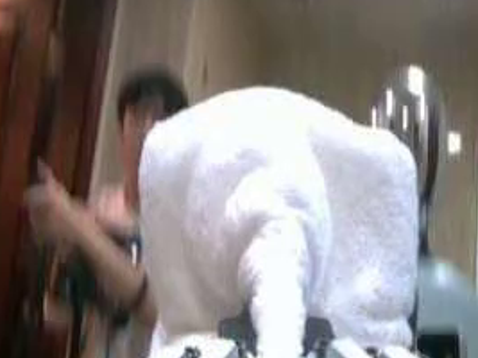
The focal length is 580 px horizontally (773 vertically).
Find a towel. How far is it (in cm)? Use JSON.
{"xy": [278, 217], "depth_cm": 18.5}
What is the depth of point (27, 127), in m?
1.919
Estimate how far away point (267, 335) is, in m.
0.164
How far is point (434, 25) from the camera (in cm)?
252.5
